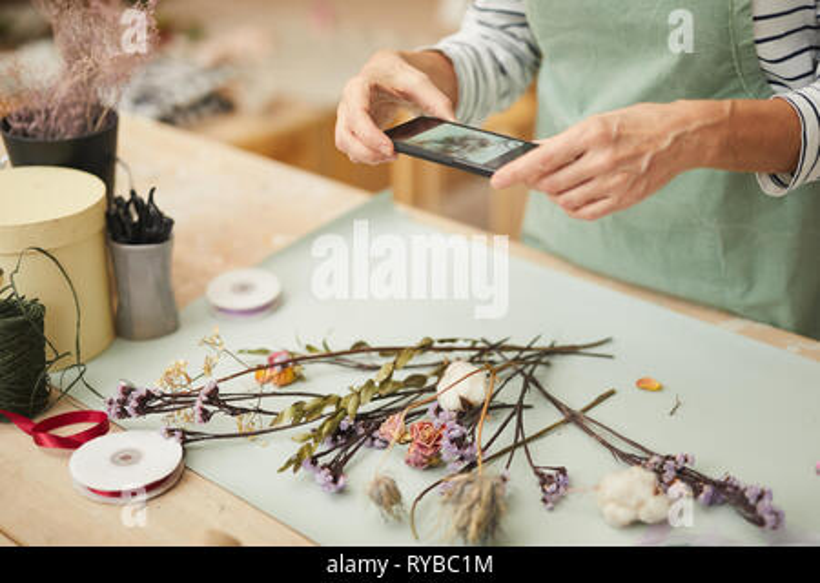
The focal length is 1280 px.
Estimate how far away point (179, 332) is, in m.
1.222
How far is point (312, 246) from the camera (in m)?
1.377
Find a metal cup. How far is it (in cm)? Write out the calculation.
Location: (144, 290)
Opposite edges: (139, 245), (148, 339)
Apparent size = √((148 - 139)² + (339 - 245)²) = 94 px
Real size ≈ 8.8 cm
Distance from the camera = focal length × real size / apparent size = 1280 × 8.8 / 94 = 119.8 cm
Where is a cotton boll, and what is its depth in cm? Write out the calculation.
Location: (631, 498)
Opposite edges: (598, 492), (667, 503)
Apparent size = √((667 - 598)² + (503 - 492)²) = 70 px
Real size ≈ 5.3 cm
Distance from the camera = focal length × real size / apparent size = 1280 × 5.3 / 70 = 96.9 cm
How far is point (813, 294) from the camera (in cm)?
130.2
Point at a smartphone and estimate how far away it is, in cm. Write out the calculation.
Location: (456, 144)
Opposite edges: (387, 133), (536, 146)
Apparent size = √((536 - 387)² + (146 - 133)²) = 150 px
Real size ≈ 12.8 cm
Distance from the camera = focal length × real size / apparent size = 1280 × 12.8 / 150 = 109.2 cm
